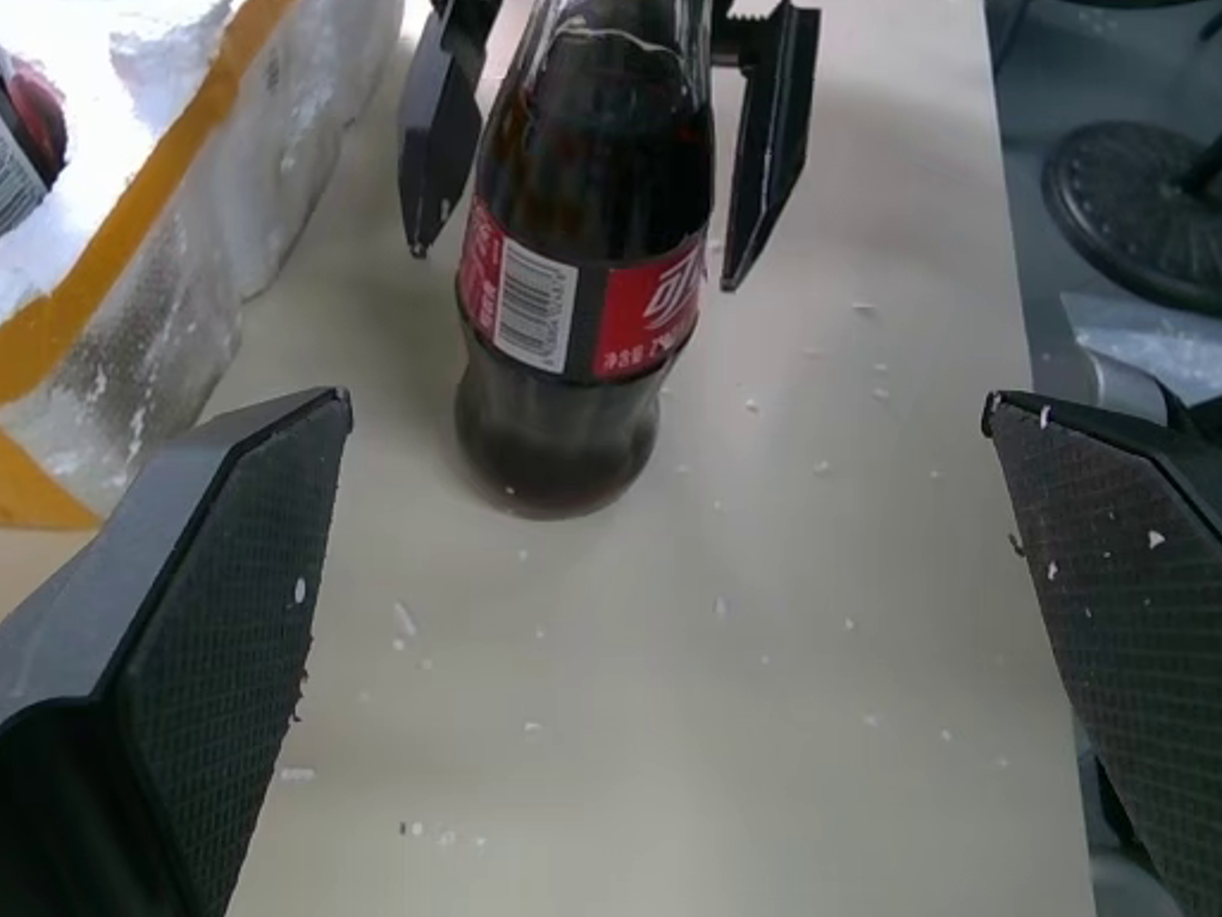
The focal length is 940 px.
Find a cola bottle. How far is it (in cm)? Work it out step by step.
Location: (580, 275)
Endpoints: (484, 134), (712, 172)
Span in the image = sqrt((712 - 484)^2 + (172 - 134)^2) = 231 px
Physical span: about 4.4 cm
Distance from the camera = focal length * physical span / span in the image = 940 * 4.4 / 231 = 17.9 cm
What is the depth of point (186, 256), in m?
0.219
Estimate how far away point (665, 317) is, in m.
0.194
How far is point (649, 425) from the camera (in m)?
0.248
